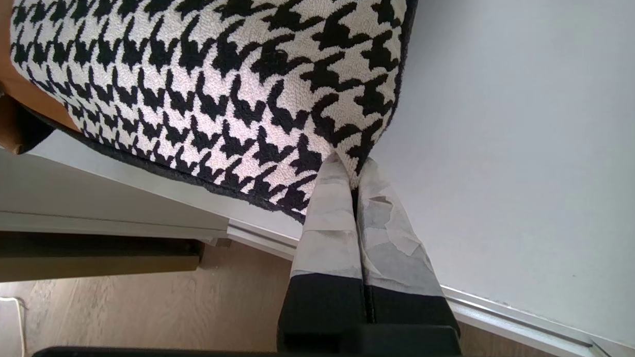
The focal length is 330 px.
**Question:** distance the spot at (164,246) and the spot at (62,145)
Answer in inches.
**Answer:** 20.5

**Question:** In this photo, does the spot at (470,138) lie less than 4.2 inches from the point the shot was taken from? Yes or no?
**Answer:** no

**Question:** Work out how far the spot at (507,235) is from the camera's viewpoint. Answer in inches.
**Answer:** 6.9

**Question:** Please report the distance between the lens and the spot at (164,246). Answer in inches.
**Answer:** 34.3

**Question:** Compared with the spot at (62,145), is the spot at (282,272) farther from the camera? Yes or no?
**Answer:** yes

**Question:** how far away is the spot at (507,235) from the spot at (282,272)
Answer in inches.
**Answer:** 27.7

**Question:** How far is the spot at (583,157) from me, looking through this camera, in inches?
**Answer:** 6.4

